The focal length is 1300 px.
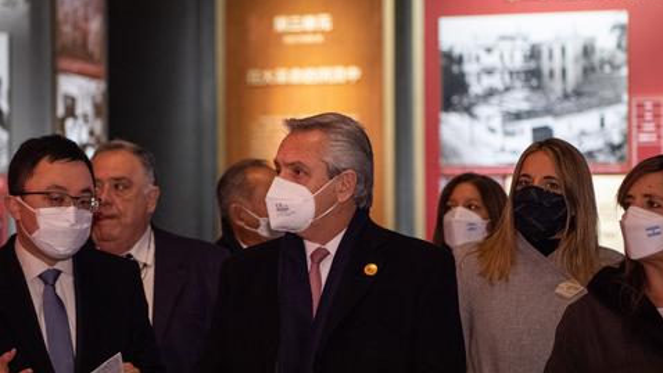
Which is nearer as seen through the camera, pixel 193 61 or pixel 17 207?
pixel 17 207

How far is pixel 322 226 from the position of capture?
12.1ft

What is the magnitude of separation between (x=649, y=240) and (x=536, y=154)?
3.04 ft

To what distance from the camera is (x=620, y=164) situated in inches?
320

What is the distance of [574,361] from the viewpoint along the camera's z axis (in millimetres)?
3528

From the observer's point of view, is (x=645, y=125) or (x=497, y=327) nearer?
(x=497, y=327)

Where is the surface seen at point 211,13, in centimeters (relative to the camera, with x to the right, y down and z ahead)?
(-85, -122, 910)

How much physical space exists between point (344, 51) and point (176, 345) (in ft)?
13.5

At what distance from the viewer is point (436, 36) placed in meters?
8.47

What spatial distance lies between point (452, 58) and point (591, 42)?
2.91ft

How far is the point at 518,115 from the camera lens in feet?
27.2

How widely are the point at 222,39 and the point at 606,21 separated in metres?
2.51

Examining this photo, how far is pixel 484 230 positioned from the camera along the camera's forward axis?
6094 millimetres

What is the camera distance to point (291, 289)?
141 inches

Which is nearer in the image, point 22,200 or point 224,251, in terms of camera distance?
point 22,200

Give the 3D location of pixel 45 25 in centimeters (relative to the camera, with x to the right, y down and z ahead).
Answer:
(-168, -94, 753)

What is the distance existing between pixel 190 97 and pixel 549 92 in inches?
98.8

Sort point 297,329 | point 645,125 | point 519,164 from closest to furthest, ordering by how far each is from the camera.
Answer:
1. point 297,329
2. point 519,164
3. point 645,125

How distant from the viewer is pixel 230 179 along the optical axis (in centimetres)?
598

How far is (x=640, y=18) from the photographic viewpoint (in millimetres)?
8195

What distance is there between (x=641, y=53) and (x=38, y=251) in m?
5.45

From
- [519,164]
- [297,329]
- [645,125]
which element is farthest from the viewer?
[645,125]

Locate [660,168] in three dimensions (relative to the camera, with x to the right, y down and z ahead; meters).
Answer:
(0.94, -0.05, 3.72)
